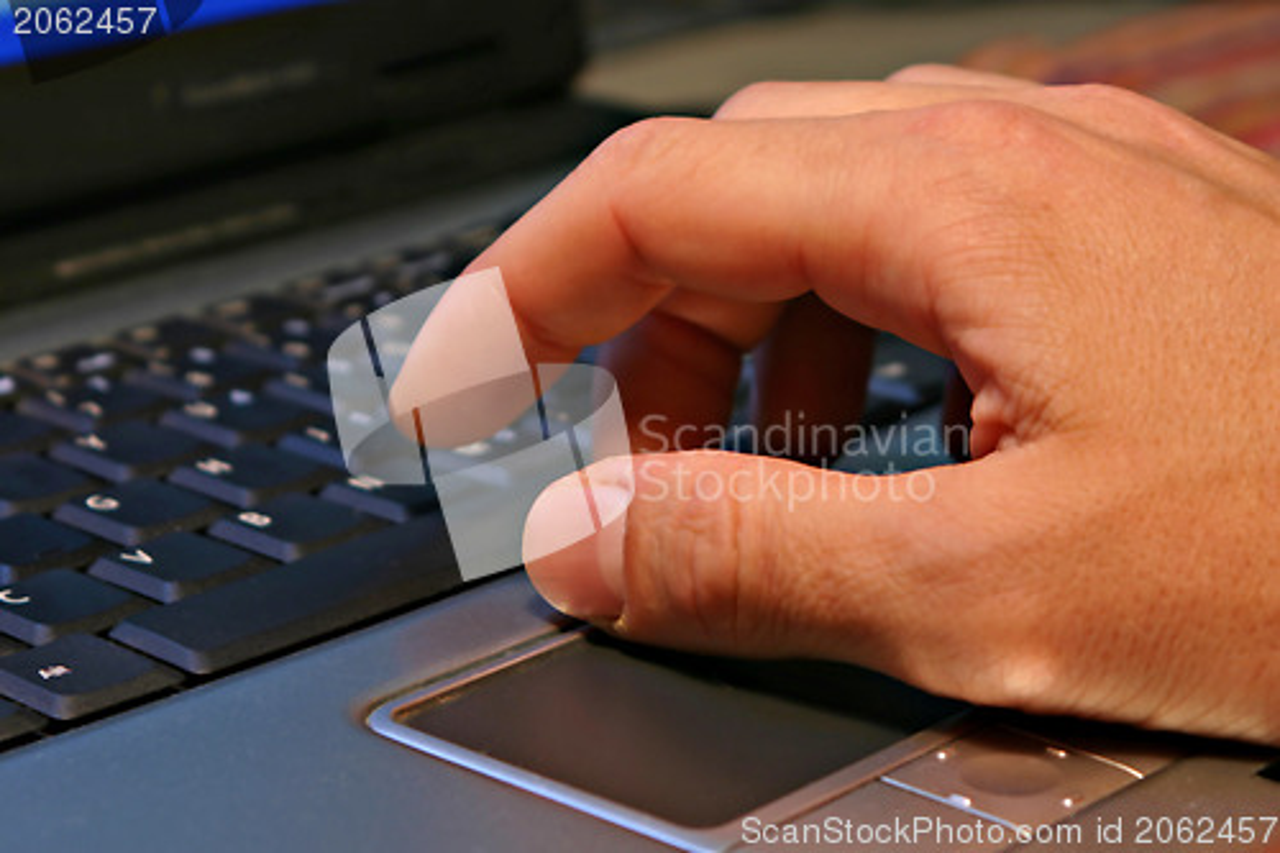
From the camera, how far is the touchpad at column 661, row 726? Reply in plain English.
Looking through the camera, the touchpad at column 661, row 726 is about 10.6 in away.
